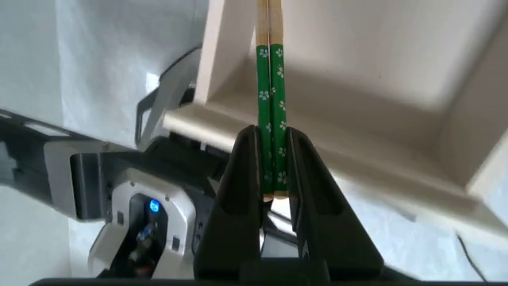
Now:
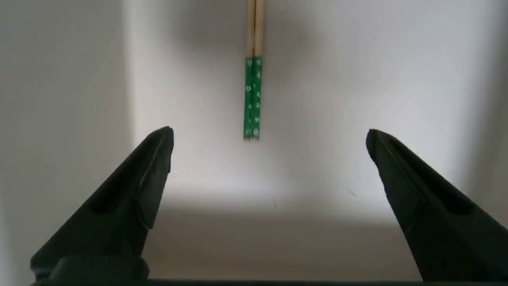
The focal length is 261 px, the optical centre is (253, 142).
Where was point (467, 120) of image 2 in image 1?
[477, 39]
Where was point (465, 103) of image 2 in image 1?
[481, 27]
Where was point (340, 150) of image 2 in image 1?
[383, 46]
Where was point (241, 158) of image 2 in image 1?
[316, 39]
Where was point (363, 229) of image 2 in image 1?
[381, 107]
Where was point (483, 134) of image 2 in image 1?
[483, 49]
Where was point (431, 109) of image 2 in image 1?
[455, 27]
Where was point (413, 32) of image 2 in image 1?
out of view
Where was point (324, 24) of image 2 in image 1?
out of view
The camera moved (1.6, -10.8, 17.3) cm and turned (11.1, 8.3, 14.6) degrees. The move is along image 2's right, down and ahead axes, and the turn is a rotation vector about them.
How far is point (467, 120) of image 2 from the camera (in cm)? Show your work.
Same point in image 1: (477, 39)
Lens distortion: small
With the camera's turn undone = (477, 39) rotated by (-11.1, -8.3, -14.6) degrees = (386, 61)
Parallax in x = 386 - 467 = -81 px
Pixels from centre = 386 - 253 = 133 px
Depth = (focal length · move right - pixels from centre · move ahead) / parallax = (261 · 1.6 - 133 · 17.3) / (-81) = (417.6 - 2300.9) / (-81) = -1883.3 / (-81) = 23.3 cm
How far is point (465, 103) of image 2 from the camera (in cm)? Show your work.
Same point in image 1: (481, 27)
Lens distortion: small
With the camera's turn undone = (481, 27) rotated by (-11.1, -8.3, -14.6) degrees = (385, 51)
Parallax in x = 385 - 465 = -80 px
Pixels from centre = 385 - 253 = 132 px
Depth = (focal length · move right - pixels from centre · move ahead) / parallax = (261 · 1.6 - 132 · 17.3) / (-80) = (417.6 - 2283.6) / (-80) = -1866 / (-80) = 23.3 cm
